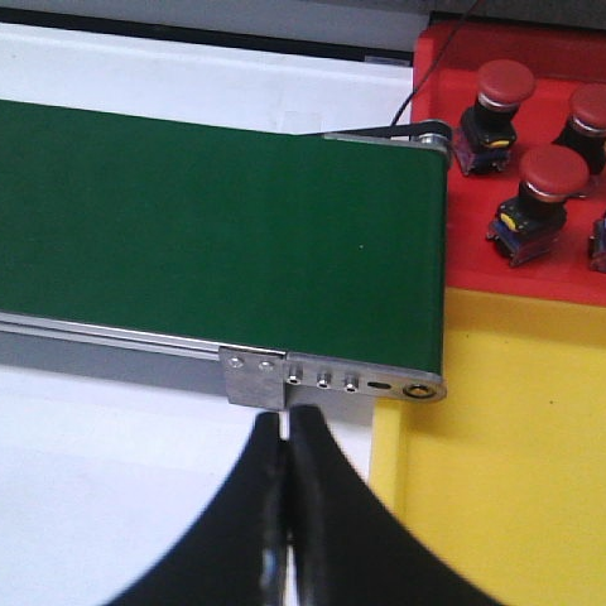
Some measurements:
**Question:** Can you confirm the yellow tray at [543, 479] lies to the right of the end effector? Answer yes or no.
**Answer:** yes

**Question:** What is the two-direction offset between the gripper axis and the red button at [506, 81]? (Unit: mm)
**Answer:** right: 137 mm, up: 54 mm

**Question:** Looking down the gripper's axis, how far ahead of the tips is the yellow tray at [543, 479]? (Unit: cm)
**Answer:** 18.4 cm

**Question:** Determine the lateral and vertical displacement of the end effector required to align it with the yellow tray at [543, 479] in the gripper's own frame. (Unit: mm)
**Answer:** right: 137 mm, down: 144 mm

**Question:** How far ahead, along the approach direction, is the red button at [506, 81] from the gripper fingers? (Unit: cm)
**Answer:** 32.2 cm

